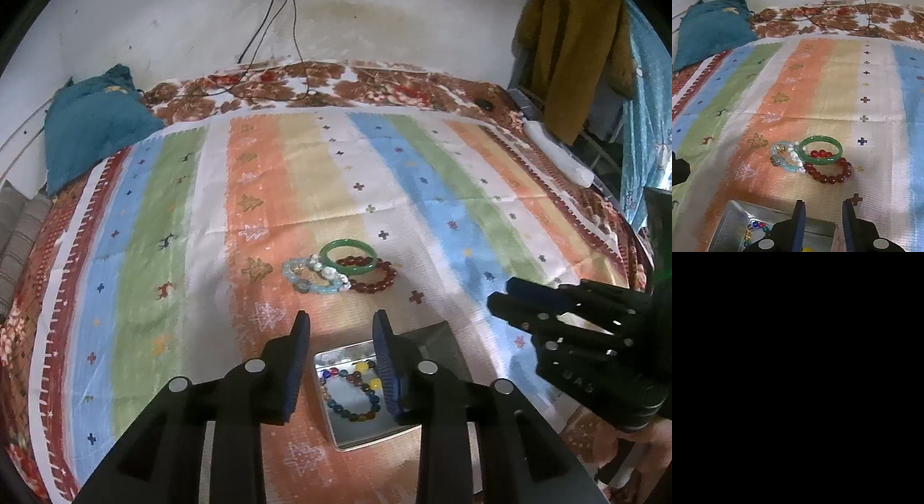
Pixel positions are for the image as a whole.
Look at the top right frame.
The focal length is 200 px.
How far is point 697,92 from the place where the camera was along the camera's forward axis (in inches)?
23.45

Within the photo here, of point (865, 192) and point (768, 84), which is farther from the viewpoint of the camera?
point (768, 84)

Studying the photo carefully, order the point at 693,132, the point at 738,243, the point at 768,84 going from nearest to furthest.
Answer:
the point at 738,243 → the point at 693,132 → the point at 768,84

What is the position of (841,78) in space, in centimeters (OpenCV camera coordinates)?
(10.2, -11.8, 47.4)

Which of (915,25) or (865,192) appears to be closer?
(865,192)

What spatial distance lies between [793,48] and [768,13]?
1.549ft

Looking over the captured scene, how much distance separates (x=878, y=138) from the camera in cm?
32.7

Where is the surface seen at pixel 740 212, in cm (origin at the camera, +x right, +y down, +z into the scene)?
(-8.0, 11.0, 24.0)

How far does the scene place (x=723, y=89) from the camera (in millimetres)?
557

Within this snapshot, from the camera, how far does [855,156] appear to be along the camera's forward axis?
0.312 meters

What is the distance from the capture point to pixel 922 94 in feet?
1.275

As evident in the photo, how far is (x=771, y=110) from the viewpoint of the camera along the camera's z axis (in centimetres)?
43.1

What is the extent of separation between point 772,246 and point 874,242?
4.5 centimetres

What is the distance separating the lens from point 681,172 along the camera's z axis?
129 millimetres

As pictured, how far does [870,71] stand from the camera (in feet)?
1.570

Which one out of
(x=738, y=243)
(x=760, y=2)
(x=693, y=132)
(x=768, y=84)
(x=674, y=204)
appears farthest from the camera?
(x=760, y=2)

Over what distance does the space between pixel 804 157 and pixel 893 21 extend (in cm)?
72.8

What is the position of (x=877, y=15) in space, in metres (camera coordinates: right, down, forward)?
(0.319, -0.501, 0.733)

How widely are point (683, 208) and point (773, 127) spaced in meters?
0.234

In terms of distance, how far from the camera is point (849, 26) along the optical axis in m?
0.719

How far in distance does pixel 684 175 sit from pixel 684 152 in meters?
0.330

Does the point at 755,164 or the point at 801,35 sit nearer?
the point at 755,164

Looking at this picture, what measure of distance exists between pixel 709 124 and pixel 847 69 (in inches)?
14.53
